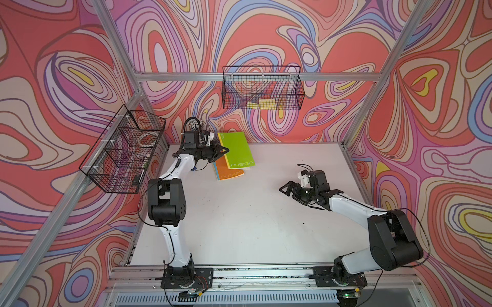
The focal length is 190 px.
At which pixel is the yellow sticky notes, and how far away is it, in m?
(269, 104), 0.838 m
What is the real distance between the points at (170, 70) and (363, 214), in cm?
98.2
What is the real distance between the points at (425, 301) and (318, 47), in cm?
111.2
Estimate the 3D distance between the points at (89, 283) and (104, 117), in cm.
60.2
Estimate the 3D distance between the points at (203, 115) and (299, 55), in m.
0.589
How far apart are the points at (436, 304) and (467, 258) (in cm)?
24.5
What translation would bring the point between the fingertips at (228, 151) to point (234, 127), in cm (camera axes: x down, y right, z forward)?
-16.0, 0.7, 24.7
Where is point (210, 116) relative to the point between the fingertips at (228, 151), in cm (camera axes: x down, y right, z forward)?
-21.6, -12.5, 17.5
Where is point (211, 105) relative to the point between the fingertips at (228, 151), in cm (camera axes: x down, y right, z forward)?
-26.5, -11.0, 13.2
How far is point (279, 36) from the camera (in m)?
0.811
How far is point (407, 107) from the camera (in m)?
0.784
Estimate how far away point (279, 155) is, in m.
1.174
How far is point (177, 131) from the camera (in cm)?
118.3
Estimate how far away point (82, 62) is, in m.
0.634
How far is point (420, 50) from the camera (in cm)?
72.5
